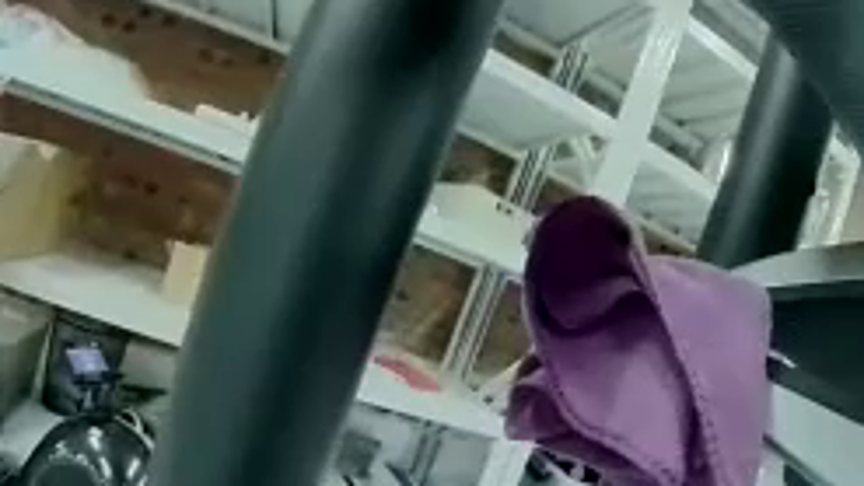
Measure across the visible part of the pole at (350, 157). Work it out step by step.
Actual size ≈ 4.7 cm
Edges: (259, 122), (432, 188)
Size in pixels = √((432 − 259)² + (188 − 122)²) = 185 px
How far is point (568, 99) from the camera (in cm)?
126.0
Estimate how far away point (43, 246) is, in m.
1.029
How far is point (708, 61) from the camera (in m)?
1.505
